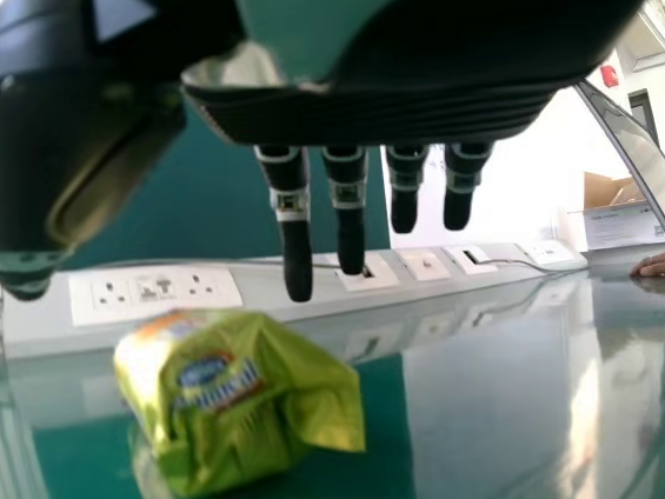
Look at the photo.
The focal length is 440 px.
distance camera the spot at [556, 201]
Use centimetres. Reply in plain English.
Measured from the camera, the spot at [556, 201] is 122.0 centimetres away.
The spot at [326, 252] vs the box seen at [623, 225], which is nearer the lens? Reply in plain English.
Of the box seen at [623, 225] and the spot at [326, 252], the one nearer the lens is the spot at [326, 252].
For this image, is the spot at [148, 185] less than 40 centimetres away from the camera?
no
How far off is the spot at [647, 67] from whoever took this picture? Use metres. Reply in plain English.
From where the picture was taken, the spot at [647, 67] is about 2.515 metres away.
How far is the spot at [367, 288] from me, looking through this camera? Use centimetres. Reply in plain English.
The depth of the spot at [367, 288] is 68.7 centimetres.
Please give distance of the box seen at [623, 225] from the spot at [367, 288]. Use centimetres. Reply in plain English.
Between the box seen at [623, 225] and the spot at [367, 288], the distance is 76.3 centimetres.
